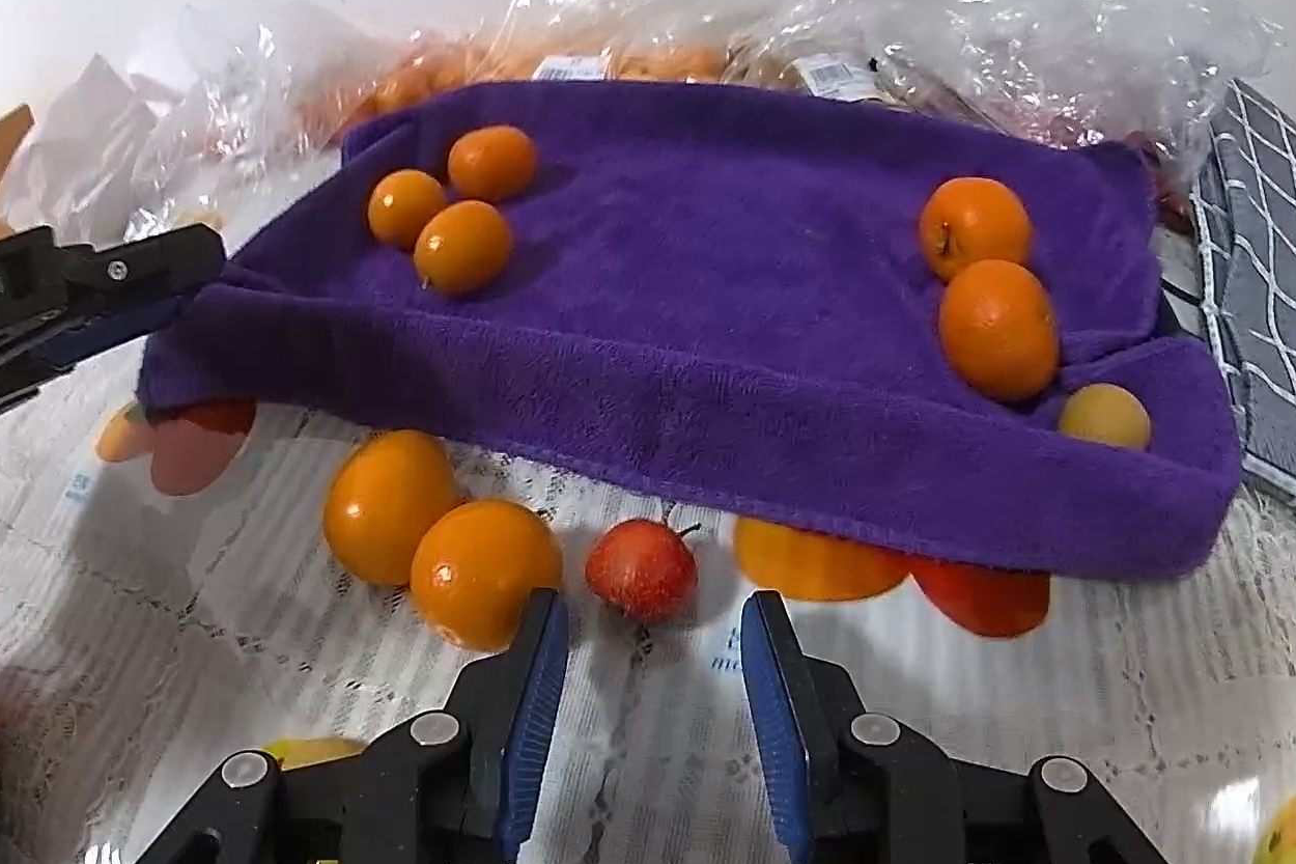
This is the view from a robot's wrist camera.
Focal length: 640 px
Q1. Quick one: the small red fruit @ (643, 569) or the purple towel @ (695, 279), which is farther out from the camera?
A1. the purple towel

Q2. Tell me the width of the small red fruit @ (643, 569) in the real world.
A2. 2.4 centimetres

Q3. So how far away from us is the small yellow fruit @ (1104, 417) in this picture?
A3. 13.9 centimetres

